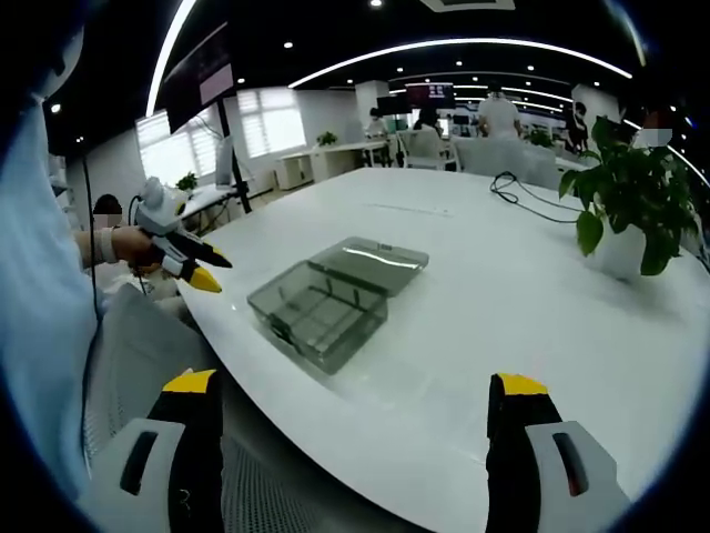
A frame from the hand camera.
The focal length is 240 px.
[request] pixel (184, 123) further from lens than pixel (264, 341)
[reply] Yes
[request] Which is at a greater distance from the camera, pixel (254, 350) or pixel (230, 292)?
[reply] Pixel (230, 292)
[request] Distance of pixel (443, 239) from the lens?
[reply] Around 46.1 cm
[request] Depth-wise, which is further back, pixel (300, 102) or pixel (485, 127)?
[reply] Pixel (300, 102)
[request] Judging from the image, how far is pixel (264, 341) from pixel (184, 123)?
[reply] Around 116.5 cm
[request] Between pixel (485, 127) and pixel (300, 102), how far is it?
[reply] Around 458.7 cm
